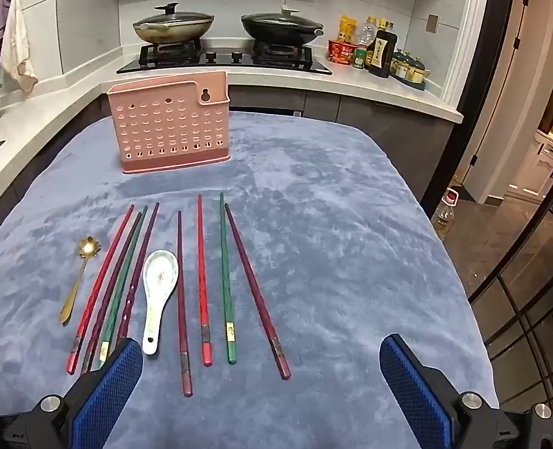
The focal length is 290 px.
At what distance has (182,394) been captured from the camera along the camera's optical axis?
0.209 metres

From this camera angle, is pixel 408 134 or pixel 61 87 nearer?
pixel 61 87

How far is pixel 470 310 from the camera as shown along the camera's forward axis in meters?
0.306

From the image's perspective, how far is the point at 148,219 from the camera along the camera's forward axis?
36.4cm

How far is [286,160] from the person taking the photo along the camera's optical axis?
19.53 inches

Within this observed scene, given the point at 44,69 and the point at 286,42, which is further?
the point at 286,42

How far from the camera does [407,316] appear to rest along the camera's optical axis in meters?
0.289

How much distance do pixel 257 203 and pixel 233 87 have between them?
24.85 inches

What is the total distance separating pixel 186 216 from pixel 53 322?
8.41 inches

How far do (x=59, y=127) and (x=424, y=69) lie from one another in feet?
4.535

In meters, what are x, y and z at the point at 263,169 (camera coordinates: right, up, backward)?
(-0.021, 0.089, -0.469)

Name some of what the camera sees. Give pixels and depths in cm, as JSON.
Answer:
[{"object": "gas stove", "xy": [223, 55], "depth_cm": 102.2}]

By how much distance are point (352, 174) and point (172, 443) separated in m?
0.457

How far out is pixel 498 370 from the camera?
0.959 meters

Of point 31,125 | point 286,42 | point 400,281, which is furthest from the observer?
point 286,42

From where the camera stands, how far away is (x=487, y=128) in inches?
74.47

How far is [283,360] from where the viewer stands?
0.790 feet

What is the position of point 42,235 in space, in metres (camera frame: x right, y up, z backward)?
(-0.326, -0.005, -0.318)
